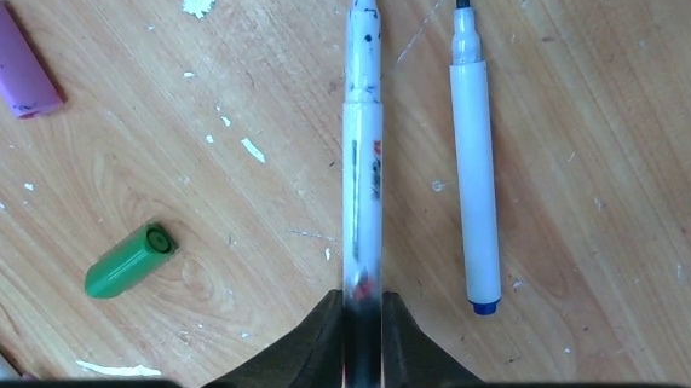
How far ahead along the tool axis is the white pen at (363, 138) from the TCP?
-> 1.7 cm.
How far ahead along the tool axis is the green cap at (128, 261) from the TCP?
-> 0.8 cm.
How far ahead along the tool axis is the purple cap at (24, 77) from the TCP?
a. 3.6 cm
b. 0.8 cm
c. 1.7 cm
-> a. 3.6 cm
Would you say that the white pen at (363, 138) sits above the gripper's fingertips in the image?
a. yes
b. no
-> a. yes
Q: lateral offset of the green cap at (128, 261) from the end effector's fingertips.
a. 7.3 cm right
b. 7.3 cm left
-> b. 7.3 cm left
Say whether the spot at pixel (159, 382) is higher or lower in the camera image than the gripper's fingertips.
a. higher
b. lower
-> b. lower
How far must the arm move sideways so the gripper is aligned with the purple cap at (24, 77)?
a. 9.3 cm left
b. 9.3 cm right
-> a. 9.3 cm left
